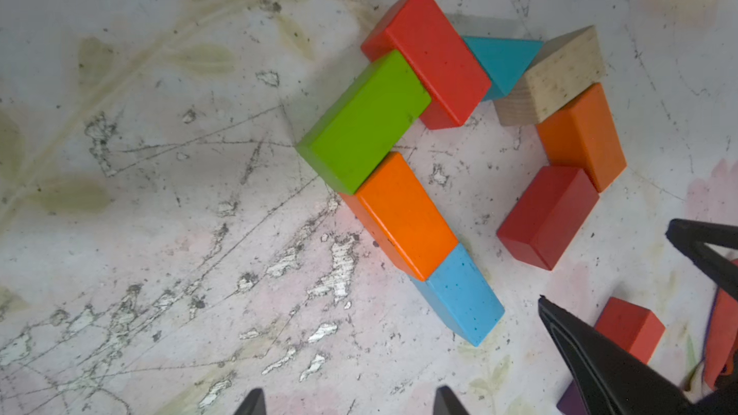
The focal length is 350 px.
distance camera the red brick near column 430, row 52
1) 33.8 inches 2) 19.5 inches 3) 6.5 inches 4) 11.3 inches
3)
gripper aperture needed for the plain-wood brick near column 552, row 74?
1) 1.3 inches 2) 2.8 inches 3) 5.8 inches 4) 12.0 inches
1)
Between the red brick near column 430, row 52 and the plain-wood brick near column 552, row 74, how far is it?
1) 1.6 inches 2) 0.8 inches 3) 3.2 inches 4) 0.4 inches
3)
